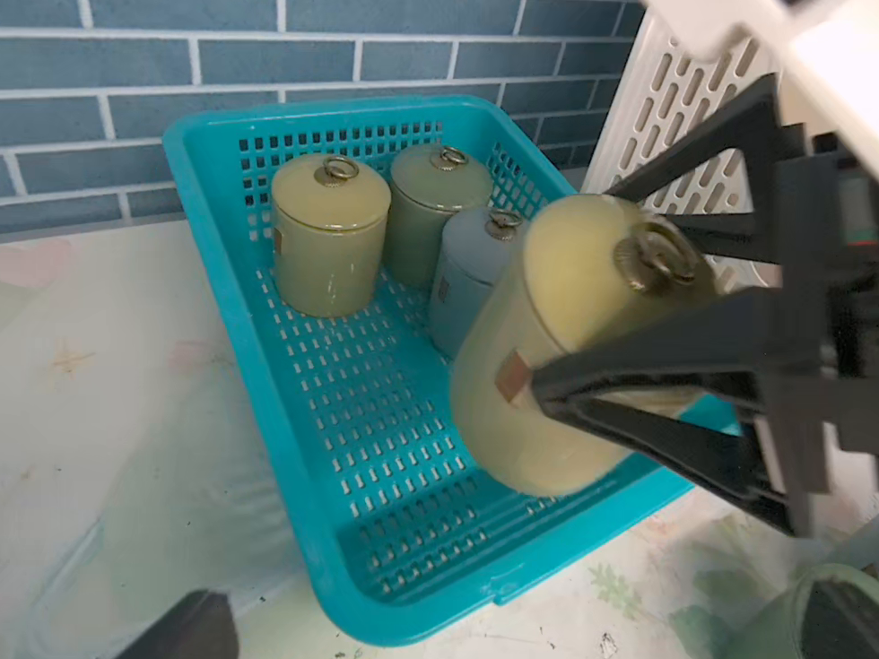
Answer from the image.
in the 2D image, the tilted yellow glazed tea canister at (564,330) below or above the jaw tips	above
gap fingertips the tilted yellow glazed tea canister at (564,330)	83 mm
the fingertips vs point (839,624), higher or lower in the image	higher
